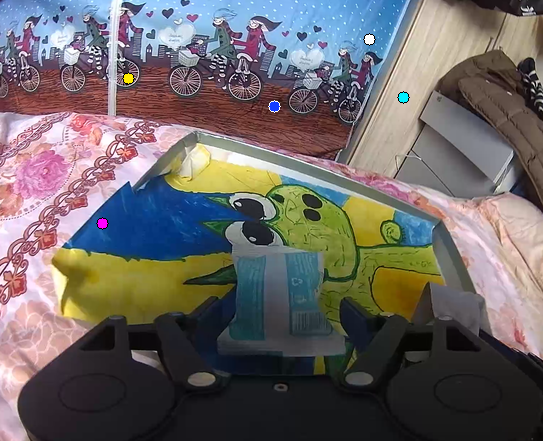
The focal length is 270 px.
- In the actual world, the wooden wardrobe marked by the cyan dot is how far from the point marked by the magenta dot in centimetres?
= 102.4
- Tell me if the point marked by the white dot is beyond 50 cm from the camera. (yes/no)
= yes
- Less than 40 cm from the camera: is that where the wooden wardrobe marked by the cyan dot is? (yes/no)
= no
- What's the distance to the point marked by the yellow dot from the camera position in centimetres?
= 66.6
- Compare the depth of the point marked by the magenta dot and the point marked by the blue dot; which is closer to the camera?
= point marked by the magenta dot
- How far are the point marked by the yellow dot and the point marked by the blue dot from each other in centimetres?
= 48.6
